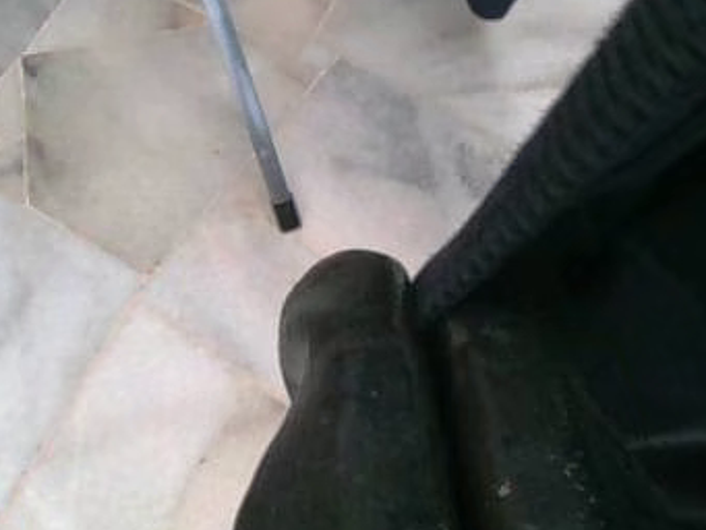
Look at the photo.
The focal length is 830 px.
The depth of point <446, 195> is 831 millimeters.
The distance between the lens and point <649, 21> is 64 millimeters.
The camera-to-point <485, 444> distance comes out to 62 millimeters.
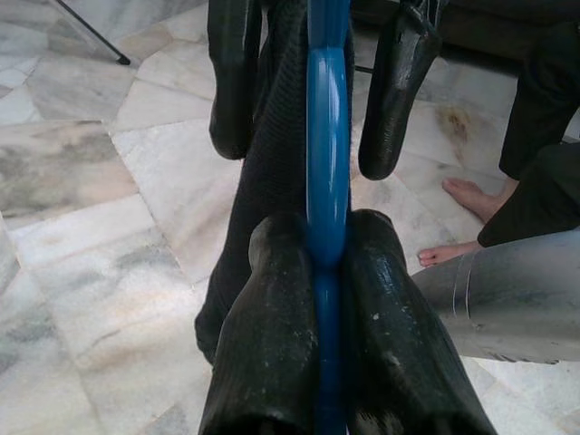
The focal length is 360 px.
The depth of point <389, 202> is 1014 millimeters.
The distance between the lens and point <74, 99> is 1064 millimeters.
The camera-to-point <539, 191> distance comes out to 573 millimeters.
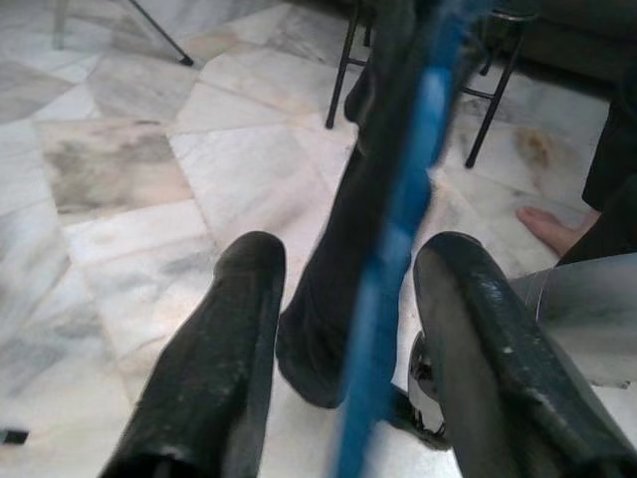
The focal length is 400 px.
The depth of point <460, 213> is 1059 millimeters.
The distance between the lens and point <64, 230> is 918 millimeters.
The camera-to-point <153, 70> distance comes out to 1199 millimeters.
